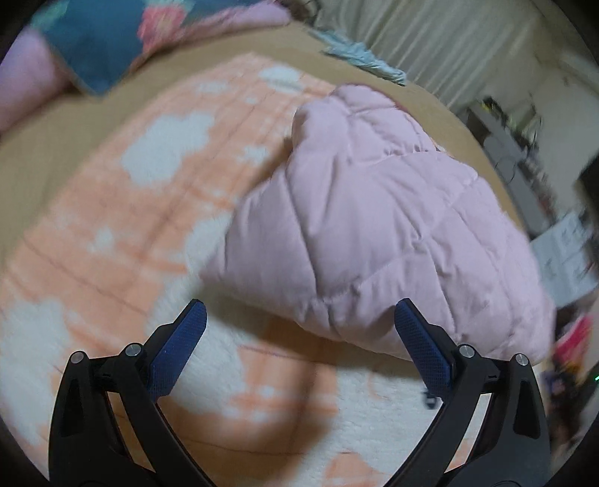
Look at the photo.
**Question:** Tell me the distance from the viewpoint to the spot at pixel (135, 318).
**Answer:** ~5.1 inches.

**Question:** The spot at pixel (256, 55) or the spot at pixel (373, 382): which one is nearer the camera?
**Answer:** The spot at pixel (373, 382).

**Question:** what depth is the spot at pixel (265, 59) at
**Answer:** ~16.4 inches.

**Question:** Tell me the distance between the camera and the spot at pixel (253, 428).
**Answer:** ~4.7 inches.

